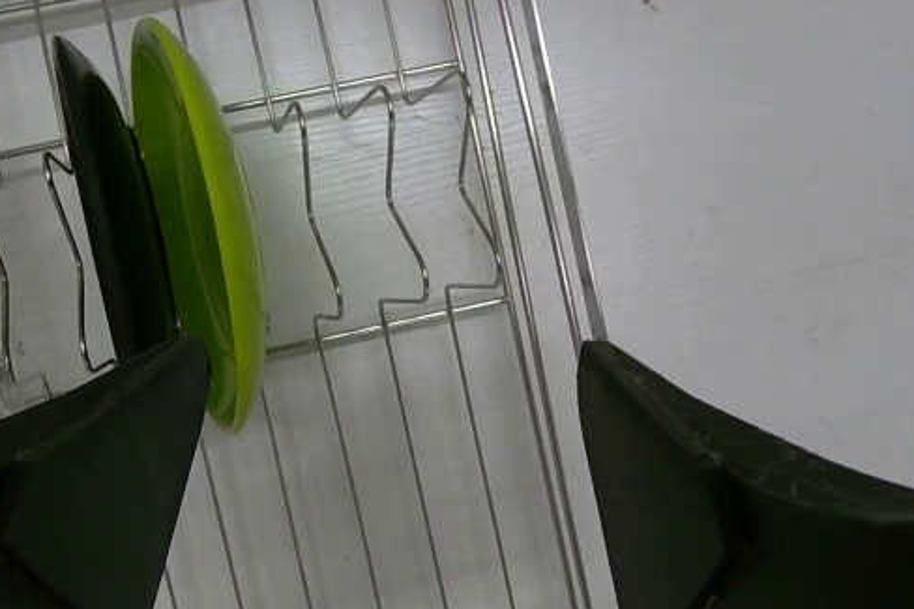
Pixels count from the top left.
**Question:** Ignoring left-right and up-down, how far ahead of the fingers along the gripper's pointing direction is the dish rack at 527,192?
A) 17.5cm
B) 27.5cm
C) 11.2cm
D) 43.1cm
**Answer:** A) 17.5cm

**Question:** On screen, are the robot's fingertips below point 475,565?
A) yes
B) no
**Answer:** B) no

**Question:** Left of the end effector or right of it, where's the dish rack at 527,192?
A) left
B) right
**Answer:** B) right

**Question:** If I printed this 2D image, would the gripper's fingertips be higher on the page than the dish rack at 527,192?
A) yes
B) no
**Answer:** B) no

